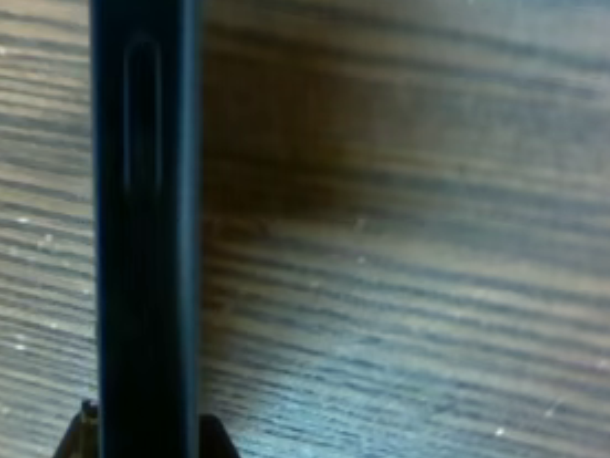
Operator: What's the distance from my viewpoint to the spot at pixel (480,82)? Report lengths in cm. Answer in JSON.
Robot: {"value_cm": 12.1}
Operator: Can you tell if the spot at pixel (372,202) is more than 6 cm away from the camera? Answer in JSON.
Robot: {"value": true}
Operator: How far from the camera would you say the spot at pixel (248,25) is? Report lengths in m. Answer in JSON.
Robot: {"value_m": 0.120}
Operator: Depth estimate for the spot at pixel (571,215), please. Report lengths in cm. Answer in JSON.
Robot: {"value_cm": 12.7}
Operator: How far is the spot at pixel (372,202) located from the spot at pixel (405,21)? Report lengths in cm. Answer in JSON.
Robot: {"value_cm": 3.1}
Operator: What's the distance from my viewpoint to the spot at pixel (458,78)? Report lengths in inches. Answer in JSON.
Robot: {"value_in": 4.8}
